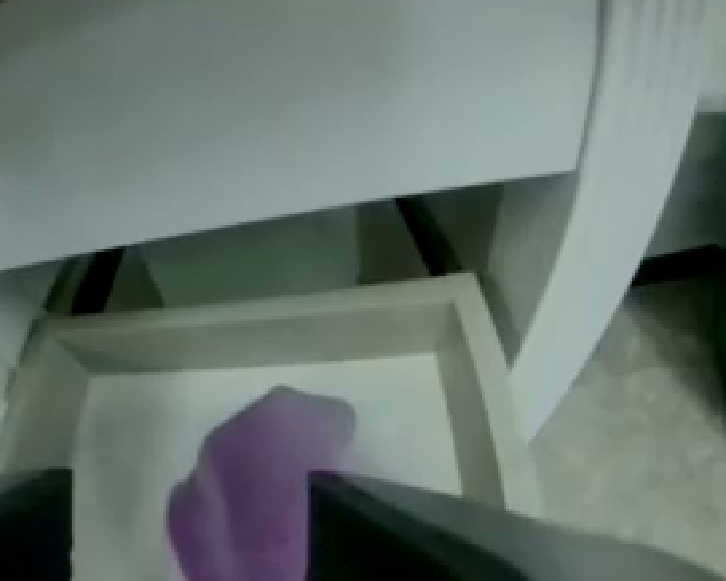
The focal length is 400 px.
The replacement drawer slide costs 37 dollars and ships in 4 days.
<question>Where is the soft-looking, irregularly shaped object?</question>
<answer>It is in the open drawer.</answer>
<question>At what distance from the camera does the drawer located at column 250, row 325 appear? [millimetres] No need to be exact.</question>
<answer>203mm</answer>
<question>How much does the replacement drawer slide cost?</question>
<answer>37 dollars</answer>
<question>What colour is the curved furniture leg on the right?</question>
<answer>The curved leg is white.</answer>
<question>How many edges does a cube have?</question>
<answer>12 edges</answer>
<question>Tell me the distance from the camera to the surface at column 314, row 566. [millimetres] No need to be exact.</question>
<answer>90mm</answer>
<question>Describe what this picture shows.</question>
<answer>A gripper is reaching over an open, pale drawer that holds a crumpled-looking purple object, beneath a white piece of furniture with a curved leg.</answer>
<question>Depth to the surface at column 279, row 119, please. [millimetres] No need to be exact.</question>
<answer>106mm</answer>
